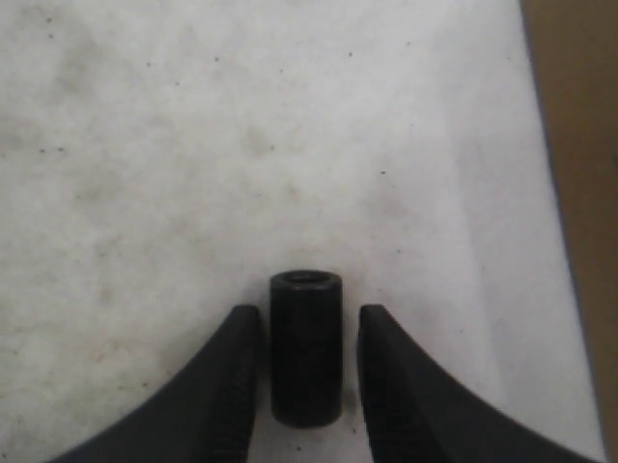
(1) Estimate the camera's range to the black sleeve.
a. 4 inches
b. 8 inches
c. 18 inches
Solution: a.
